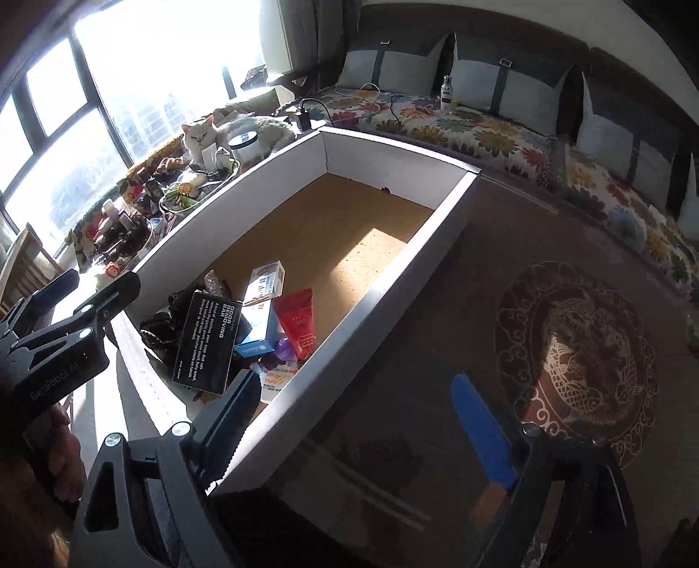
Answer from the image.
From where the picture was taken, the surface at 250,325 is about 27.2 centimetres away.
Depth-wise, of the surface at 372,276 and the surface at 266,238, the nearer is the surface at 372,276.
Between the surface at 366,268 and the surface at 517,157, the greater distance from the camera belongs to the surface at 517,157.
